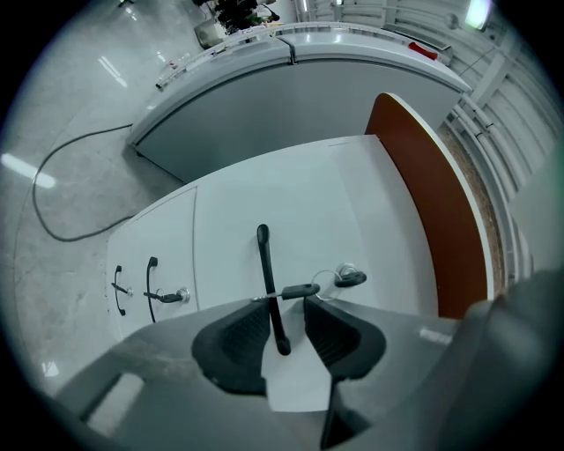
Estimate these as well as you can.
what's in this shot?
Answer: A gripper is over a white cabinet-like unit with black handles and key locks, in a workspace with a shiny grey floor.
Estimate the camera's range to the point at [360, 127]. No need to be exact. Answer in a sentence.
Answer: The point at [360, 127] lies at roughly 0.45 m from the camera.
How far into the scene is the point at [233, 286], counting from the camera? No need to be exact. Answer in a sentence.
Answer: Looking through the camera, the point at [233, 286] is about 0.12 m away.
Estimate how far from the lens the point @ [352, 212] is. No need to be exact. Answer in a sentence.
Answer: The image puts the point @ [352, 212] at a depth of 0.12 m.
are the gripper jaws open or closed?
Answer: The jaws are open, with a gap between them.
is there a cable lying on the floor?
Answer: Yes, on the left.
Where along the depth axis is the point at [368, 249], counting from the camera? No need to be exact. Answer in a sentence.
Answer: The point at [368, 249] appears at a camera distance of 0.11 m.
